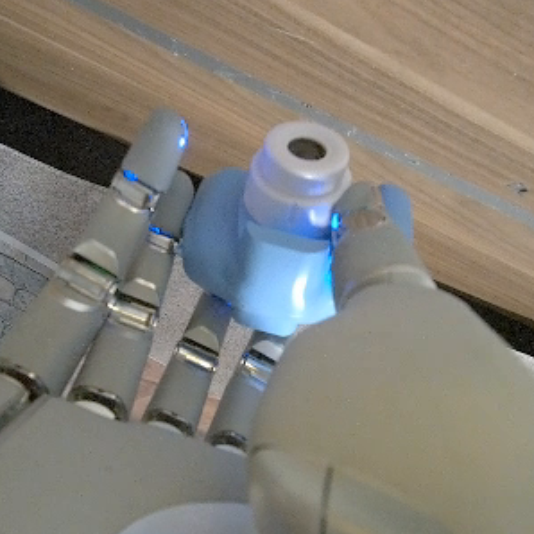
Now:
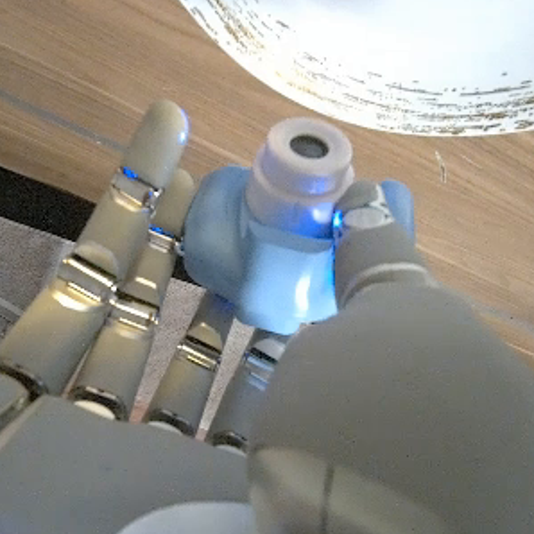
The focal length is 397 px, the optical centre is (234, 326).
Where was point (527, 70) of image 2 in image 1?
out of view
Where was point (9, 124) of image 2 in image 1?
[69, 42]
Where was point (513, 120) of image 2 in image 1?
out of view
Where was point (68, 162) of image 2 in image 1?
[135, 95]
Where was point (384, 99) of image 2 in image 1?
out of view
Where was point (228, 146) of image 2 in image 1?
[366, 32]
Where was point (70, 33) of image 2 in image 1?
out of view
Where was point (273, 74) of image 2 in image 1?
out of view
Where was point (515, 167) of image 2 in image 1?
out of view
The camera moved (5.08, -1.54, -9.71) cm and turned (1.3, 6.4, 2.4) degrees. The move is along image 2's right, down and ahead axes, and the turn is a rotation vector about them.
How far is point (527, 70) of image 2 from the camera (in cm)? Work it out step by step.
In image 1: out of view, so can't triangulate
Depth ≈ 19.0 cm
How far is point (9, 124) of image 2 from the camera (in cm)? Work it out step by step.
In image 1: (69, 42)
Lens distortion: small, but non-square pixels can throw off triangulation
Depth ≈ 44.5 cm
